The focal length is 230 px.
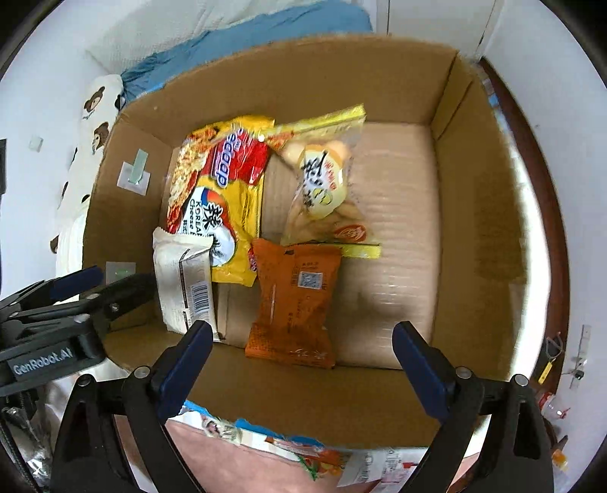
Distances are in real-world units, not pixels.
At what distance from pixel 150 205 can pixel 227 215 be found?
0.13 m

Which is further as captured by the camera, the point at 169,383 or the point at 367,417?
the point at 367,417

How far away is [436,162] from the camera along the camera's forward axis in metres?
0.18

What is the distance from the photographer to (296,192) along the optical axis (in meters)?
0.21

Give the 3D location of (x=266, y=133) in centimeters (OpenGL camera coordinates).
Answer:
(-3.1, 10.8, -18.4)

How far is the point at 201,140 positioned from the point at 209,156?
3.9 cm

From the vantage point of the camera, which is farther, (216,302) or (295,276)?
(216,302)

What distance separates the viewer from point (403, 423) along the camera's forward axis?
0.10m

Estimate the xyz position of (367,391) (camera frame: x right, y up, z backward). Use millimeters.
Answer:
(47, -97, -142)

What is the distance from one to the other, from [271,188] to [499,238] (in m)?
0.20

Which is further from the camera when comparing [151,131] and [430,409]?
[151,131]

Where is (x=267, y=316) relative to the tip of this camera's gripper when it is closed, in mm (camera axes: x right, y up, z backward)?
(-27, -10, -46)

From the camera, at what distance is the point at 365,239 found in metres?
0.17

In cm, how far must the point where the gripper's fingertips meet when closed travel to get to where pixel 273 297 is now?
5.1

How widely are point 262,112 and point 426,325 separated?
24.6 cm

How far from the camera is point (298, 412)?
0.382ft

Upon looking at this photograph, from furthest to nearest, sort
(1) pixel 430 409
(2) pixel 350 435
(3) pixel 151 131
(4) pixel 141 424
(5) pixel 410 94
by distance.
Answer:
(3) pixel 151 131, (5) pixel 410 94, (2) pixel 350 435, (1) pixel 430 409, (4) pixel 141 424

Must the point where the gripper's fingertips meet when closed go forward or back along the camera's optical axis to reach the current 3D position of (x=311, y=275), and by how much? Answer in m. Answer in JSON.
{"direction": "forward", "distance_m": 0.045}

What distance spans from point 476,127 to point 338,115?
10.5 centimetres

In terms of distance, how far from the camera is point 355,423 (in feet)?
0.34

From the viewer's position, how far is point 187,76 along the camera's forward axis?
0.449 ft

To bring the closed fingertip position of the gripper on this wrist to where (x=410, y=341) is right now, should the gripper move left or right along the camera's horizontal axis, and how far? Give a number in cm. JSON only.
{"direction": "right", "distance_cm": 4.6}

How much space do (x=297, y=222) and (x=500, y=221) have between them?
15.2cm

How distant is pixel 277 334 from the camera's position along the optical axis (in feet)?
0.58

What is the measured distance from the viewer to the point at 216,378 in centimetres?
14.8

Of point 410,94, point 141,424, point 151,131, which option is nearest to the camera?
point 141,424

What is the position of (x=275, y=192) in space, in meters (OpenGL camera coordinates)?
(-0.025, 0.062, -0.220)
